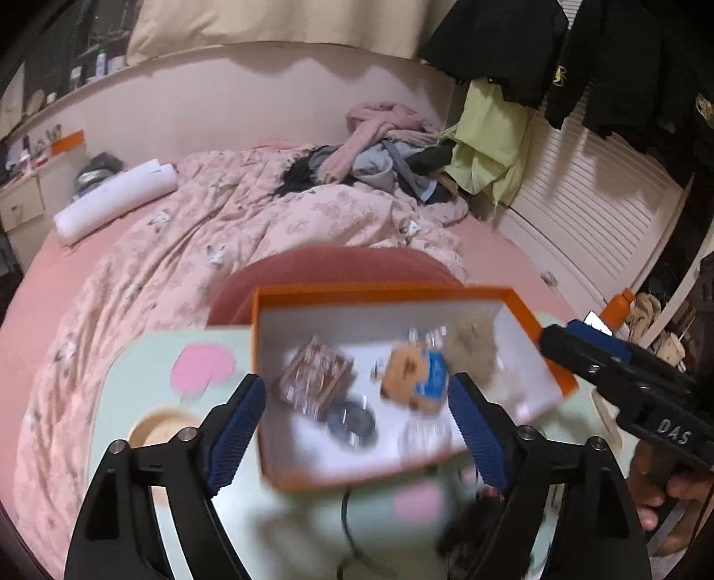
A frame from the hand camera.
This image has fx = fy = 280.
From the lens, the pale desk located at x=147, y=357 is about 0.19 m away.
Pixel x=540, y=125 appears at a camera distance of 0.67 m.
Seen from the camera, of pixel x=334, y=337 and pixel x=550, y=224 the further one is pixel x=550, y=224.
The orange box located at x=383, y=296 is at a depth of 0.21 m.
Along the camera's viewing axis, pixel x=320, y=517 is 0.14 m out.
